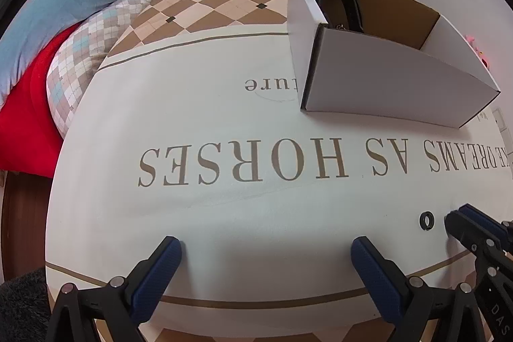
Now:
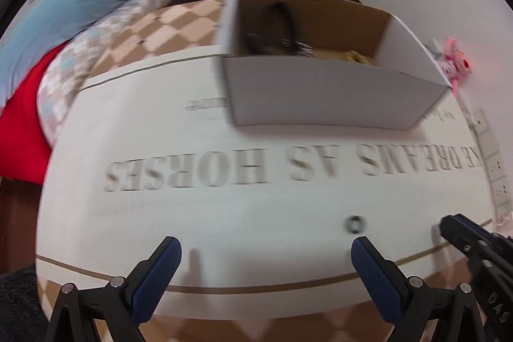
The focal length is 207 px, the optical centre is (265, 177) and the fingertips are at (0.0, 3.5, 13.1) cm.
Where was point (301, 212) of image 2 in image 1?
[381, 208]
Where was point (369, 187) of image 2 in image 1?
[435, 183]
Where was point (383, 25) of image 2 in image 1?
[434, 22]
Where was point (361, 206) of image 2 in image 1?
[430, 202]
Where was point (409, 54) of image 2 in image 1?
[460, 53]
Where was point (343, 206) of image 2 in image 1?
[415, 202]
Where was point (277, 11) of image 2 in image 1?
out of view
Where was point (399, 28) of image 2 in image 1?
[447, 26]
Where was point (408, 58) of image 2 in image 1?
[459, 57]
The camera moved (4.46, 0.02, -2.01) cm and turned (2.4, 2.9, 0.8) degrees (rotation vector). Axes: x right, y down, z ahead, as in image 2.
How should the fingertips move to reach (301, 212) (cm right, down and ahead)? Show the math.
In image 1: (381, 208)
Lens distortion: too large to triangulate
Estimated depth ≈ 14.2 cm
Right of the camera = (x - centre x) * depth / focal length = (301 - 265) * 14.2 / 207 = 2.5 cm
Down from the camera = (y - centre y) * depth / focal length = (212 - 177) * 14.2 / 207 = 2.4 cm
Offset = (right, down, depth) - fingertips = (2.5, 2.4, 14.2) - (0.0, 3.5, 13.1) = (2.5, -1.1, 1.1) cm
Would the fingertips close on that exact spot? maybe
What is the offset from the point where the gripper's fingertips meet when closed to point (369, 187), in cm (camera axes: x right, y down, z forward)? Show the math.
In image 1: (435, 183)
Lens distortion: too large to triangulate
Estimated depth ≈ 14.9 cm
Right of the camera ≈ 8.3 cm
Down from the camera ≈ 0.8 cm
Offset = (right, down, depth) - fingertips = (8.3, 0.8, 14.9) - (0.0, 3.5, 13.1) = (8.3, -2.7, 1.8) cm
Would the fingertips close on that exact spot? no
